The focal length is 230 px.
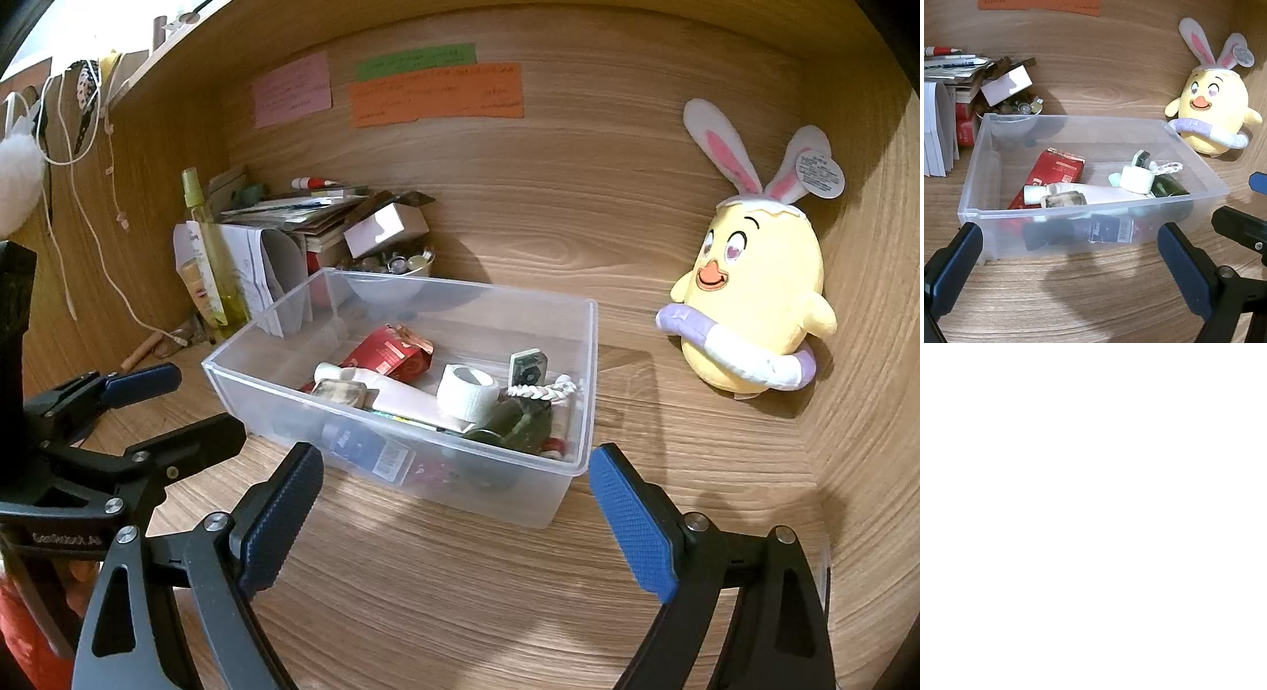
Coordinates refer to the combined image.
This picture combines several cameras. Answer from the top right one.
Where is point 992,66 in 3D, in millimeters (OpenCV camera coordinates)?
(-145, -151, 274)

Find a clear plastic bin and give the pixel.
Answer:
[1198,160]

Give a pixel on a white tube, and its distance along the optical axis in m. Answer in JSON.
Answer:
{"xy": [1088, 191], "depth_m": 0.248}

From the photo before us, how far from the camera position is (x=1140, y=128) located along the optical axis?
1.066ft

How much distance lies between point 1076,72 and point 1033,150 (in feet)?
0.593

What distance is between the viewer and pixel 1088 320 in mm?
161

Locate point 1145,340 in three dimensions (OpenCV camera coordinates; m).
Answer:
(0.048, 0.146, 0.150)

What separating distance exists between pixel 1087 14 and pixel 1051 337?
0.441 m

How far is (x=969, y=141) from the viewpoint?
290 mm

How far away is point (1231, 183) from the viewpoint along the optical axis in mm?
365

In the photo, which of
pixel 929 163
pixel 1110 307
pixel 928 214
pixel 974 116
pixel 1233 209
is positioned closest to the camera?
pixel 1233 209

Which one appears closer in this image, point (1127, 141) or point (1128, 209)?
point (1128, 209)

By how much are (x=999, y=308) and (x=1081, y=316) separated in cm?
7.0

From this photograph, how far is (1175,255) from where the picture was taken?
0.092 metres

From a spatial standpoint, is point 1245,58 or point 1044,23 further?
point 1245,58

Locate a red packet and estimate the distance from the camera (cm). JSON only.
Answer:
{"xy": [1059, 169], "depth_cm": 26.8}

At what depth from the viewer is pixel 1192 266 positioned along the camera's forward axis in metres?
0.076

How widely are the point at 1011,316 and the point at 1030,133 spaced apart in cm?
21.7

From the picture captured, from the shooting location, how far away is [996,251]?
0.577 ft

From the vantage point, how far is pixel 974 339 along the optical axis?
0.400ft
